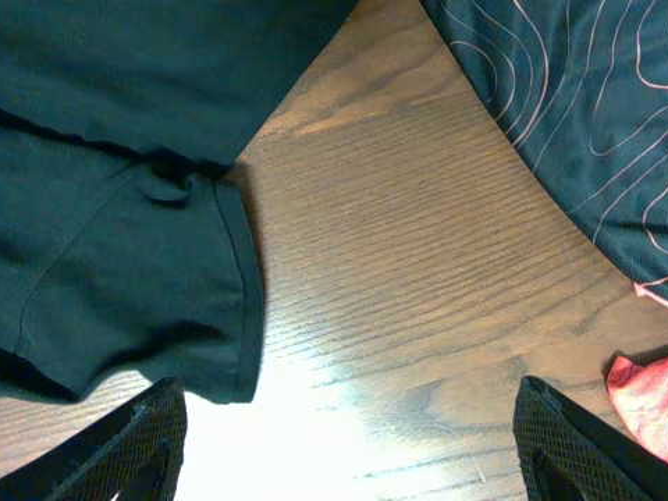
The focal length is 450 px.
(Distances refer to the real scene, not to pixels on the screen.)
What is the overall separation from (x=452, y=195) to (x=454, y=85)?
7.2cm

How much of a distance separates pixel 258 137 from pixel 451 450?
24.7 centimetres

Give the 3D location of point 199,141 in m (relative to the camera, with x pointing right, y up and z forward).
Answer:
(-0.085, 0.069, 0.289)

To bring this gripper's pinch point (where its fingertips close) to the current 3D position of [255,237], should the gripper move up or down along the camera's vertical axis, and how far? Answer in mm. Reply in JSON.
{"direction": "up", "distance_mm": 43}

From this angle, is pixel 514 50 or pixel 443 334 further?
pixel 443 334

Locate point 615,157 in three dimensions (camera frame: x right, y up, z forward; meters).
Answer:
(0.177, 0.058, 0.276)

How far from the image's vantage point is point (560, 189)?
0.285 meters

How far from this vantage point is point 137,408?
7.8 cm

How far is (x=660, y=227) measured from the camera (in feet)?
0.902

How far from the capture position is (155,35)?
284 millimetres

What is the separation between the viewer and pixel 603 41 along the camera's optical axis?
0.262 metres

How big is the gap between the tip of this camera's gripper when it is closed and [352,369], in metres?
0.211

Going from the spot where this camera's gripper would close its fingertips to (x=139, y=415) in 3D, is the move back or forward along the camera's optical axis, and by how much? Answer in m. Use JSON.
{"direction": "back", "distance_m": 0.018}

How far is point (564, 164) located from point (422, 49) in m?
0.118

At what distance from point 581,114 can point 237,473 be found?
1.049 ft

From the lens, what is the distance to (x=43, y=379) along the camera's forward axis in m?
0.292

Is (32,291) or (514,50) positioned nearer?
(514,50)

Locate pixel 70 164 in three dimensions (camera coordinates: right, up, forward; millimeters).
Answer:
(-165, 54, 287)

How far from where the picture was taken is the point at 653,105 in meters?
0.272

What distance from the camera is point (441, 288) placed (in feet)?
0.985

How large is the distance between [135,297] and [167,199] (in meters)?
0.066

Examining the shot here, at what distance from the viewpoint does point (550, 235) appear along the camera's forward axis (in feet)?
0.989

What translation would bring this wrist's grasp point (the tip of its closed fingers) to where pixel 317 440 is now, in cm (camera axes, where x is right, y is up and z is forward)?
(-1.3, -9.3, 20.8)

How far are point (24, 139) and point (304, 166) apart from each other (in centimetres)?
17.4
